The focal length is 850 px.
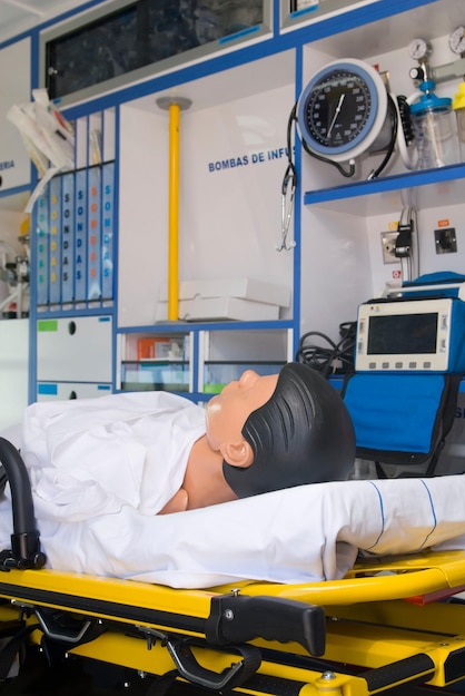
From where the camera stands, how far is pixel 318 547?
4.02 feet

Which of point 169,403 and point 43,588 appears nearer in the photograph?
point 43,588

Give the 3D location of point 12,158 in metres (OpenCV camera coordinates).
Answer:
(-1.06, -0.91, 4.10)

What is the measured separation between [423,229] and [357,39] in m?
0.68

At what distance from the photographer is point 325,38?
284 cm

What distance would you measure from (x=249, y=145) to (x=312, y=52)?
0.61m

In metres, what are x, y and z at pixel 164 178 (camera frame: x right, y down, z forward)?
(-0.29, -0.72, 3.65)

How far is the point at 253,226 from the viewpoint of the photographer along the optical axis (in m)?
3.44

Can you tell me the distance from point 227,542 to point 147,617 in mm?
167

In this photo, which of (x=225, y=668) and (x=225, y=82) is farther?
(x=225, y=82)

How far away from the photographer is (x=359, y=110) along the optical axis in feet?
8.81

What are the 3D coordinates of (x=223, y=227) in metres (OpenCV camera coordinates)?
(-0.04, -0.50, 3.56)

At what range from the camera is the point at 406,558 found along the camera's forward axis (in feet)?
4.95

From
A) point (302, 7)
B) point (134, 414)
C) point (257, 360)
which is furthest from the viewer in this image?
point (257, 360)

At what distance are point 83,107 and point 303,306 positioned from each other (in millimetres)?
1532

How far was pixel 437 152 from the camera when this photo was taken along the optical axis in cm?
276

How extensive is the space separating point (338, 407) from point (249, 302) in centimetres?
174

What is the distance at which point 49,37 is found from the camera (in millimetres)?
3918

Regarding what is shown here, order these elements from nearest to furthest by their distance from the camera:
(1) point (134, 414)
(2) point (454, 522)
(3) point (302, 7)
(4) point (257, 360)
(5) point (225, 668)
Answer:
(5) point (225, 668) < (2) point (454, 522) < (1) point (134, 414) < (3) point (302, 7) < (4) point (257, 360)

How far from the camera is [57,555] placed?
4.97 feet

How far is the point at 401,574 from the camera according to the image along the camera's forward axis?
131cm

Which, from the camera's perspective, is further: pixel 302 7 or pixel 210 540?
pixel 302 7

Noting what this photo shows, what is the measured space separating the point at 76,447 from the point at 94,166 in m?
2.29
